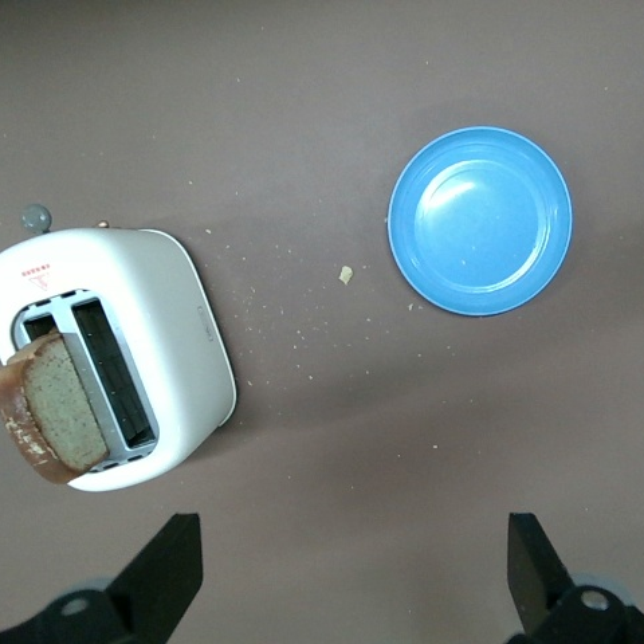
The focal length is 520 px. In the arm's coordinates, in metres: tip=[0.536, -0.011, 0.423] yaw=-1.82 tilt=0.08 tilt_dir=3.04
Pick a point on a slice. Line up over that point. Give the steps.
Slice: at (40, 396)
Going straight down, the gripper lands at: (376, 319)
Error right in the picture ≈ -0.241 m
Error up in the picture ≈ -0.019 m
Picture right, in the arm's axes = (cos(yaw), sin(yaw)) = (cos(-1.82), sin(-1.82)) = (-0.247, -0.969)
Picture up, in the arm's axes = (-sin(yaw), cos(yaw)) = (0.969, -0.247)
Move = error right * picture right + error up * picture up = -0.241 * (-0.247, -0.969) + (-0.019) * (0.969, -0.247) = (0.041, 0.238) m
Goal = tip + move = (0.536, -0.011) + (0.041, 0.238) = (0.577, 0.227) m
Length of the move = sqrt(0.041^2 + 0.238^2) = 0.242 m
Lined up before the move (within 0.02 m)? 0.242 >= 0.02, so no
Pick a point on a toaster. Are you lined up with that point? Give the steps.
Toaster: at (121, 291)
Going straight down, the gripper lands at: (376, 319)
Error right in the picture ≈ -0.203 m
Error up in the picture ≈ 0.052 m
Picture right, in the arm's axes = (cos(yaw), sin(yaw)) = (cos(-1.82), sin(-1.82)) = (-0.247, -0.969)
Picture up, in the arm's axes = (-sin(yaw), cos(yaw)) = (0.969, -0.247)
Move = error right * picture right + error up * picture up = -0.203 * (-0.247, -0.969) + 0.052 * (0.969, -0.247) = (0.101, 0.184) m
Goal = tip + move = (0.536, -0.011) + (0.101, 0.184) = (0.637, 0.173) m
Length of the move = sqrt(0.101^2 + 0.184^2) = 0.210 m
Lined up (within 0.02 m)? 0.210 >= 0.02, so no
